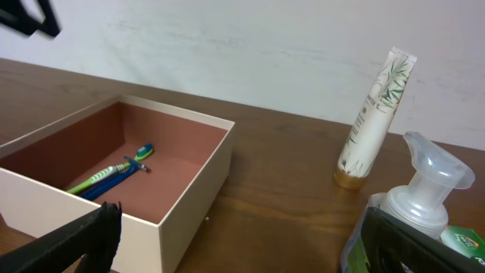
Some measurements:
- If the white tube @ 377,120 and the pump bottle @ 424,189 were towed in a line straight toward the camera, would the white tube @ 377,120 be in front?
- no
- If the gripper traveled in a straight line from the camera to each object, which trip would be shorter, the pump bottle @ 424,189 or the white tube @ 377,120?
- the pump bottle
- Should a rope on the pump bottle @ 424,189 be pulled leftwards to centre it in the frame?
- yes
